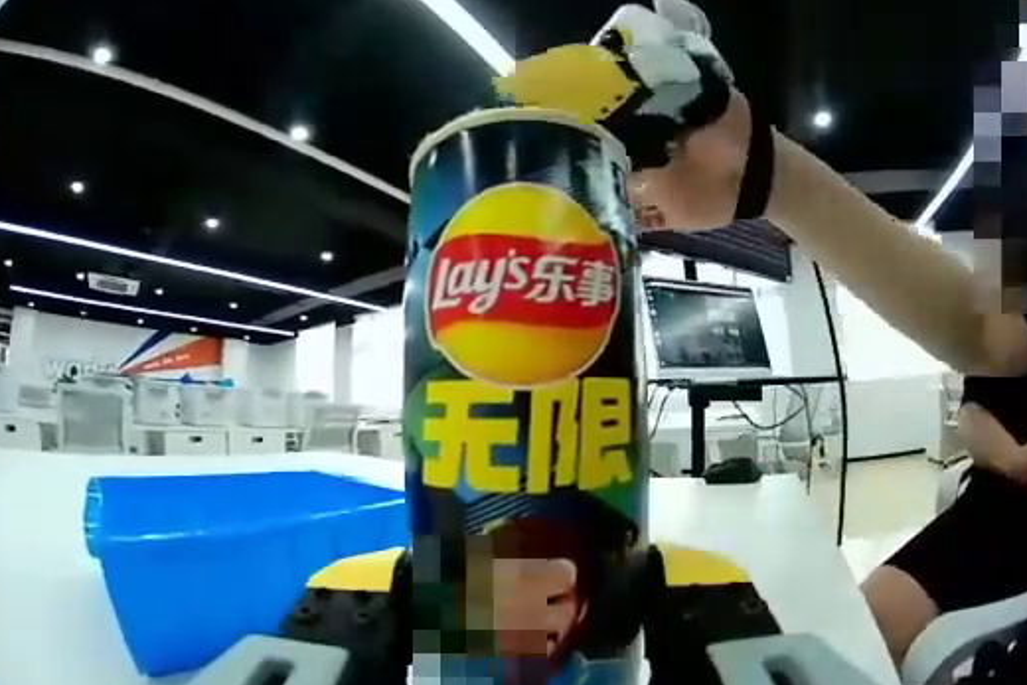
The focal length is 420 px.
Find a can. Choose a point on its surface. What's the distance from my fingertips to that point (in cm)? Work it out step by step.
Where the fingertips would meet: at (520, 512), depth ≈ 12.4 cm
Can: at (526, 409), depth ≈ 7.7 cm
Ahead = object depth − fingertip depth = 7.7 − 12.4 = -4.7 cm
Right of the fingertips ≈ 0.2 cm
Down from the fingertips ≈ -4.0 cm
Straight-line distance = √(ahead² + right² + down²) = √((-4.7)² + 0.2² + (-4.0)²) = 6.2 cm
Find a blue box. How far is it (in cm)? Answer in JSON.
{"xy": [210, 557], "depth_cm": 12.8}
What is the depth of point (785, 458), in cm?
211.8
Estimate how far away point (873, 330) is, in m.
3.415
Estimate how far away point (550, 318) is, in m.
0.080
